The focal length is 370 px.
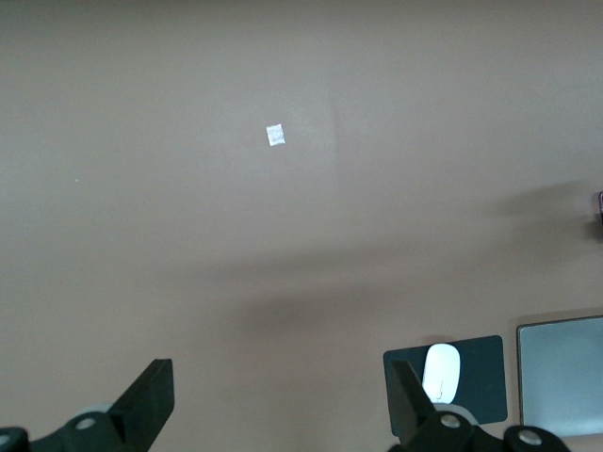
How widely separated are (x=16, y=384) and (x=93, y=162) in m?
0.407

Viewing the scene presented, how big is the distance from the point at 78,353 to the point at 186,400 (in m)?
0.198

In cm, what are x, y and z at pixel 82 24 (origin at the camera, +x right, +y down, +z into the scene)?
(-33.2, -30.7, 54.1)

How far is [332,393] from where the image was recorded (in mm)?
633

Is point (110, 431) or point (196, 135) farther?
point (196, 135)

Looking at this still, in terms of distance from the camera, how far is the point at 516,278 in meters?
0.611

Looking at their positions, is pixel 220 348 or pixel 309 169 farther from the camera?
pixel 220 348

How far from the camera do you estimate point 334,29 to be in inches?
21.62

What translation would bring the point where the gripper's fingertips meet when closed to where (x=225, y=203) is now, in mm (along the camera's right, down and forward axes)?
(-116, -104, 420)

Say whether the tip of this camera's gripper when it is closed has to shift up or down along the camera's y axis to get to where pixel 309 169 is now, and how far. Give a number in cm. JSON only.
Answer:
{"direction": "up", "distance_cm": 15.8}

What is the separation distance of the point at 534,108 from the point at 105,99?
671mm

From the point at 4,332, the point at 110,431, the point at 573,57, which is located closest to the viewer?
the point at 110,431

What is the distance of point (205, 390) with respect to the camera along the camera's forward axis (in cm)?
62.8

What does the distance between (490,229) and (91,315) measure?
2.222 ft

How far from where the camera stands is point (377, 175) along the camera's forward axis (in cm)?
58.3

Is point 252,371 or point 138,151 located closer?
point 138,151

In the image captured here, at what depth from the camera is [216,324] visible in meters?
0.612

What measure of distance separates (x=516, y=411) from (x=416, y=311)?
26.6cm

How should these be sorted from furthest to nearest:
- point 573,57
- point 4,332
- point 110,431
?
1. point 4,332
2. point 573,57
3. point 110,431

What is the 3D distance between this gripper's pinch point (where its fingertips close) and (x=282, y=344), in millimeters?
474

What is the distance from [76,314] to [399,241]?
1.801 ft

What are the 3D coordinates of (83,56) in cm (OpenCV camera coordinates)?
(-33.5, -26.4, 54.8)

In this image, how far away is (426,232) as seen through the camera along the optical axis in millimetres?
597

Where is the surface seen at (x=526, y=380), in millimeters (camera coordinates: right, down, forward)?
(388, 264, 633)

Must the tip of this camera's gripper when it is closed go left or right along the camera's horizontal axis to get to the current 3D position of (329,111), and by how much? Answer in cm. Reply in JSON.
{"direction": "right", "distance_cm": 4.9}

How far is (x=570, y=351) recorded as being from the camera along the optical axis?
24.68 inches

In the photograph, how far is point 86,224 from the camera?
22.98 inches
